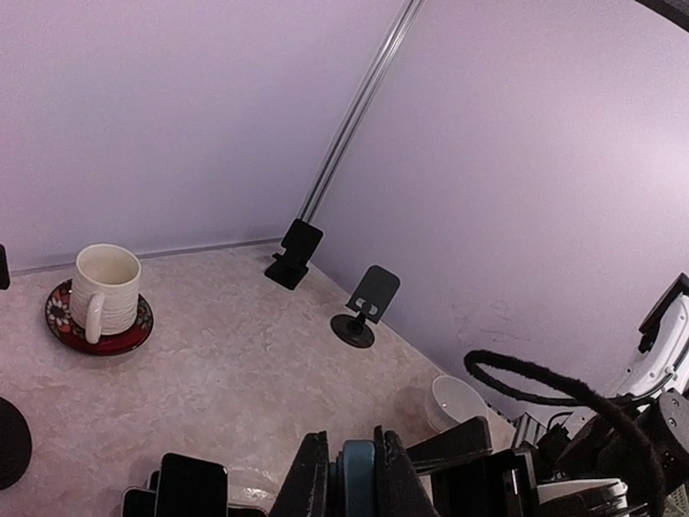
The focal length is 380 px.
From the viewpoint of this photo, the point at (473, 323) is 80.8 cm away.
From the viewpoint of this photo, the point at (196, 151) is 62.1 cm away.
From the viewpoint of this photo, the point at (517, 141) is 71.1 cm away.
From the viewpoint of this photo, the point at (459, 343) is 83.0 cm away.
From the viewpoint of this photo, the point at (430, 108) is 80.4 cm away.
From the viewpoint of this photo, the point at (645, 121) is 55.4 cm away.
